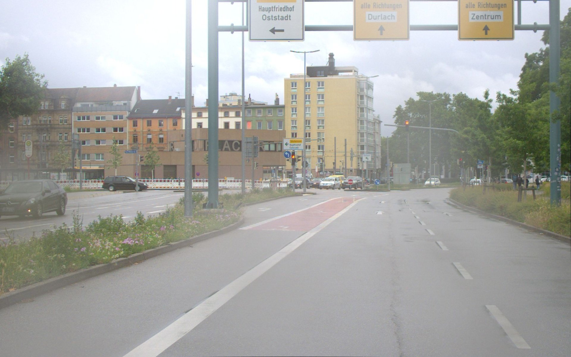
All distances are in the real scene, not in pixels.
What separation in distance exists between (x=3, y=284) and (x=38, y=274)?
926mm

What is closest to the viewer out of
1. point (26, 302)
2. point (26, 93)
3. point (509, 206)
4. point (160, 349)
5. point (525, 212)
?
point (160, 349)

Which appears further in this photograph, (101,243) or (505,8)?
(505,8)

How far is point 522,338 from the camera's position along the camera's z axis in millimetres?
9507

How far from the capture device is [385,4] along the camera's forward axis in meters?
31.7

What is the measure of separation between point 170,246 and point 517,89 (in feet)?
77.5

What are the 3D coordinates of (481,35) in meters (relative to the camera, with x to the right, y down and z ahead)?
(6.16, -4.30, 31.65)

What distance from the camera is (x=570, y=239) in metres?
24.6

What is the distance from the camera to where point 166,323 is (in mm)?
9811

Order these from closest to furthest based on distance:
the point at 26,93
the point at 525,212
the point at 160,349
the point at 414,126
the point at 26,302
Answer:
the point at 160,349 → the point at 26,302 → the point at 525,212 → the point at 26,93 → the point at 414,126

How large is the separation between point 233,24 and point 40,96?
41991 mm

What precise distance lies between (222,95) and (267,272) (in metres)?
17.5

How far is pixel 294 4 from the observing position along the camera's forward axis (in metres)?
31.8

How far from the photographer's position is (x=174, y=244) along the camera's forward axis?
61.5 feet

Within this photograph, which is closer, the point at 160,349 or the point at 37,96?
the point at 160,349

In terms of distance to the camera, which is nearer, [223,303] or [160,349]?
[160,349]

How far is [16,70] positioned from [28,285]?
62.5 meters

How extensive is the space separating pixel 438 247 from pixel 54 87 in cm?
5591

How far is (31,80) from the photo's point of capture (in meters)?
72.3

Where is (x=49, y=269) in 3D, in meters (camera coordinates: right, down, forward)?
(-2.81, 1.12, 12.25)

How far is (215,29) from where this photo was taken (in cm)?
3196

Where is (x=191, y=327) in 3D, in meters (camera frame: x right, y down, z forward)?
(-0.87, 1.43, 9.64)

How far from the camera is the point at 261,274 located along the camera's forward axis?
14.7m
